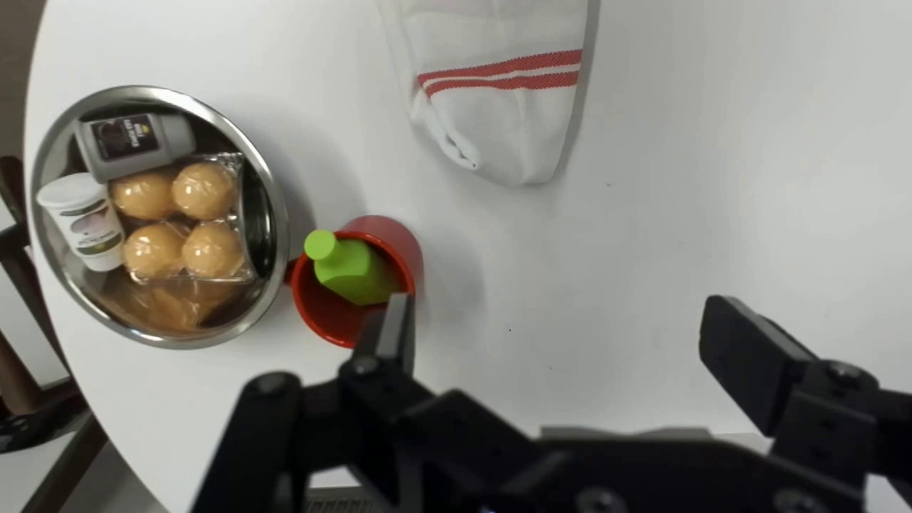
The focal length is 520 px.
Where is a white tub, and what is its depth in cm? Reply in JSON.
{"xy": [84, 220], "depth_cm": 40.6}
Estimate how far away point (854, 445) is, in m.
0.087
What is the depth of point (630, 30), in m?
0.382
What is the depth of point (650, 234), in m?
0.424
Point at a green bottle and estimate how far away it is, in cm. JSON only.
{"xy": [349, 266], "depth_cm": 36.9}
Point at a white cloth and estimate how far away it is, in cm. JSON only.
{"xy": [499, 128], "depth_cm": 36.4}
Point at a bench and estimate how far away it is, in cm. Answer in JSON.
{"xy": [640, 228], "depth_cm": 42.3}
